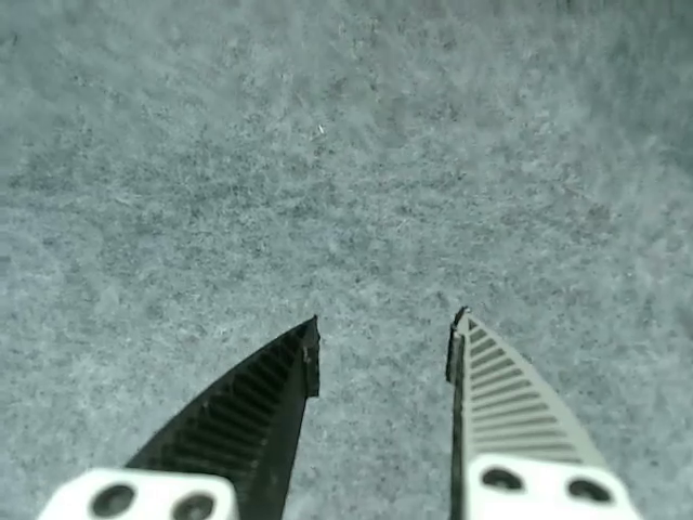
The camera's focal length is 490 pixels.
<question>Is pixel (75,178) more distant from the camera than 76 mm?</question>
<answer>yes</answer>
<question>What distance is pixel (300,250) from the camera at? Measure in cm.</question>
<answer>15.4 cm</answer>
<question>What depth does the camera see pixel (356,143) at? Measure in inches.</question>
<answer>6.0 in</answer>
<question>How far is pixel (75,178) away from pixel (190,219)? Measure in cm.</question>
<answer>3.9 cm</answer>
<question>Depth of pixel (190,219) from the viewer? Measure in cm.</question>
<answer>15.6 cm</answer>
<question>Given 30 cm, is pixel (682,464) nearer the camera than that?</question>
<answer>yes</answer>
